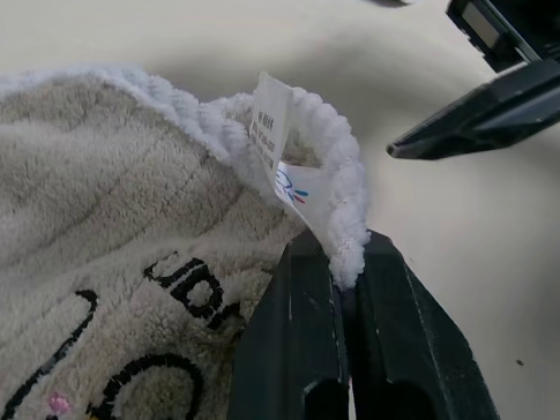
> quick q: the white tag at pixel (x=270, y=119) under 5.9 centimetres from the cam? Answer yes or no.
no
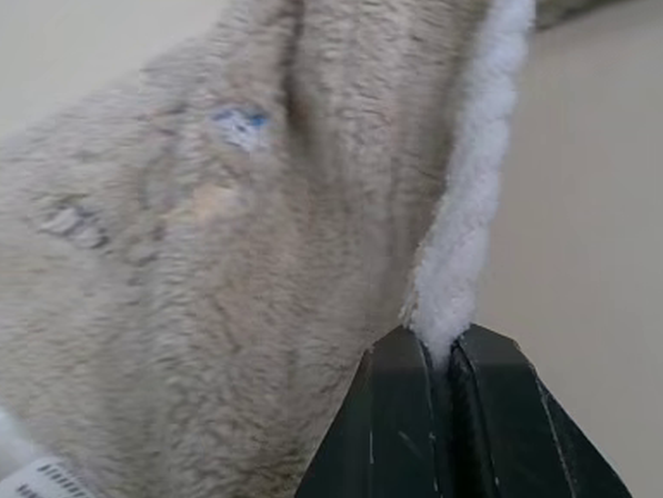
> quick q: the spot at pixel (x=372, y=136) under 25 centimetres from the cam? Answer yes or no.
yes
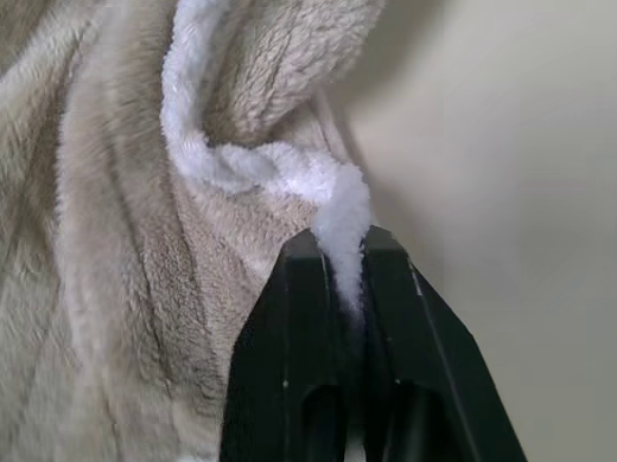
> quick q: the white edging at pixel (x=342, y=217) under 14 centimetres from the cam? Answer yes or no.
yes
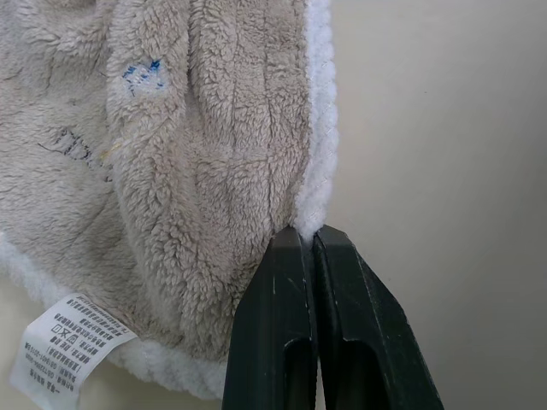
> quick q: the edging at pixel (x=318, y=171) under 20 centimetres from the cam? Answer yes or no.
yes
